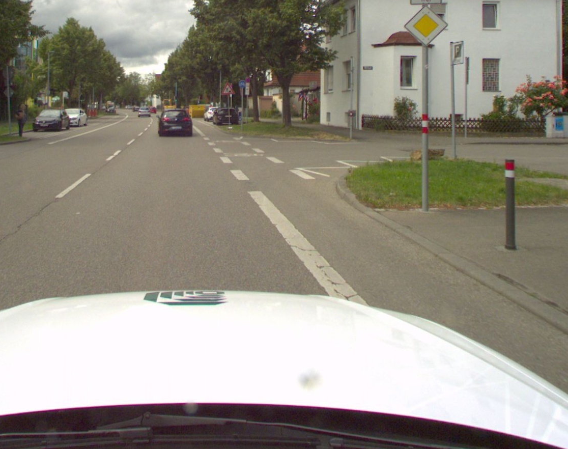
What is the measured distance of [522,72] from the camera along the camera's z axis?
28.6 m

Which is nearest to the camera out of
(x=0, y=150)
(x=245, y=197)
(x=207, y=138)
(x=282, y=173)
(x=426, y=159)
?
(x=245, y=197)

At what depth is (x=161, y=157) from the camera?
14358 millimetres

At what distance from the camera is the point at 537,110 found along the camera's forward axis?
2910 cm

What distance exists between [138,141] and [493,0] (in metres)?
20.7

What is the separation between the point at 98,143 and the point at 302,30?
12911 millimetres

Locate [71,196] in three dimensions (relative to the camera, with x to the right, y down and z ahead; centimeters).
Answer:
(-358, -38, 794)

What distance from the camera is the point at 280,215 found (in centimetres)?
718

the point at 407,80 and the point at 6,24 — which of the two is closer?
the point at 6,24

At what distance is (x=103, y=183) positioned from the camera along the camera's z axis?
30.9 ft

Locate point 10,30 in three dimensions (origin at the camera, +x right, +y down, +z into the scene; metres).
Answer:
(-11.15, -7.52, 17.44)

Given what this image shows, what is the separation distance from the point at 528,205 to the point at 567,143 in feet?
60.2

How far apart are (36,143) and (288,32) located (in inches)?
519

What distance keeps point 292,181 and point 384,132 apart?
1657 centimetres

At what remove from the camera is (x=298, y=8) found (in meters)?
23.7

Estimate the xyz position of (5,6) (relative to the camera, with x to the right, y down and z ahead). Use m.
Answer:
(-11.70, -8.76, 17.75)

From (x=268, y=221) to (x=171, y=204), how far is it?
177cm

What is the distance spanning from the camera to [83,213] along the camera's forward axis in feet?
22.1

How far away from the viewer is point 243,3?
24586mm

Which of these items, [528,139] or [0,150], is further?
[528,139]

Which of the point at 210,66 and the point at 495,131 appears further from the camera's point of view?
the point at 210,66

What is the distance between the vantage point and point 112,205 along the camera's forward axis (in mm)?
7362

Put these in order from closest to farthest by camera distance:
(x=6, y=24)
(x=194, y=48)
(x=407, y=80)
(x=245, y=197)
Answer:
(x=245, y=197) < (x=6, y=24) < (x=407, y=80) < (x=194, y=48)
